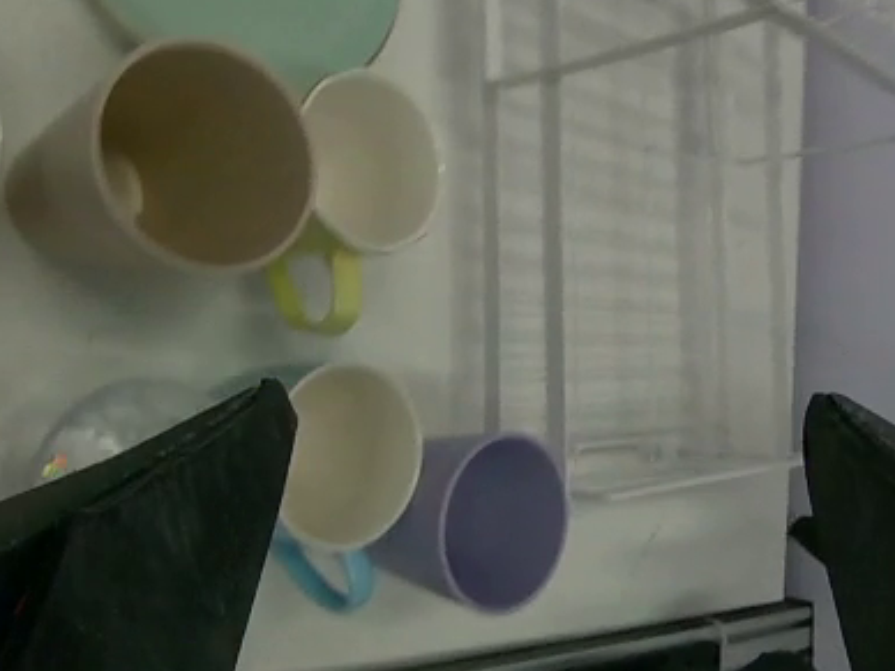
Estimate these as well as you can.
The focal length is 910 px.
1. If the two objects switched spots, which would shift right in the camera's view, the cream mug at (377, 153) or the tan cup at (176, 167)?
the tan cup
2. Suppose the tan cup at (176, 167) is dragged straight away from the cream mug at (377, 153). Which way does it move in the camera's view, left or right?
left
